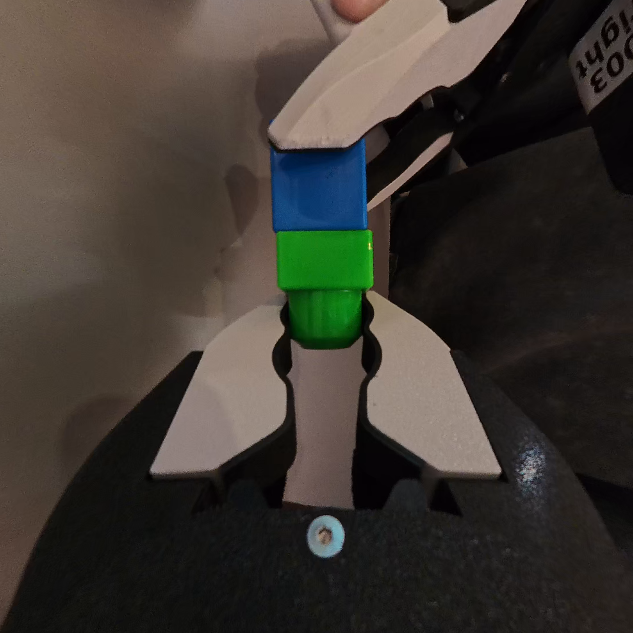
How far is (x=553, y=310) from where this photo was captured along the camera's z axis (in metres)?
0.282

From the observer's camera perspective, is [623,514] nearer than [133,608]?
No

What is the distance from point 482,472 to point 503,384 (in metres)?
0.294

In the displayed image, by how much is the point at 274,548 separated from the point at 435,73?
130 mm

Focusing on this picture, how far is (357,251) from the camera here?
101mm

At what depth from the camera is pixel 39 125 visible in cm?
13.3

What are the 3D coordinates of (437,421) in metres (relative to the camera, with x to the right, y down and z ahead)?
(0.028, 0.024, 0.070)

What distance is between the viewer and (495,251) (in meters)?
0.323

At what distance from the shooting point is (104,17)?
0.492 feet

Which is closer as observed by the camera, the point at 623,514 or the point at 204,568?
the point at 204,568

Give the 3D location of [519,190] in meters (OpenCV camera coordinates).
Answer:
(0.213, -0.132, 0.317)

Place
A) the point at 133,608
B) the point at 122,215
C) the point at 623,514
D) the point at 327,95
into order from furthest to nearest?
the point at 623,514 > the point at 122,215 > the point at 327,95 > the point at 133,608

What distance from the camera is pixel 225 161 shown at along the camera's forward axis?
7.56 inches

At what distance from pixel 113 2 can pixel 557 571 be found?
9.90 inches

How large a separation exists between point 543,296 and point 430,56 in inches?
10.93

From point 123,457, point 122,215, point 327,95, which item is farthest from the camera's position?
point 122,215

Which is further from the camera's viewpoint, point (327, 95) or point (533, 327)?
point (533, 327)

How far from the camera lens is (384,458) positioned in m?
0.068

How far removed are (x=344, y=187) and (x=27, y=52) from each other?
0.143 meters

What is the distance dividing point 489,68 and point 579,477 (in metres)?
0.312

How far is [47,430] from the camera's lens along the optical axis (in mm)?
133

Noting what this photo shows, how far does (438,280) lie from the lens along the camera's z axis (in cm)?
36.2

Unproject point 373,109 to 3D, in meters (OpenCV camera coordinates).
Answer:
(0.017, -0.061, 0.091)
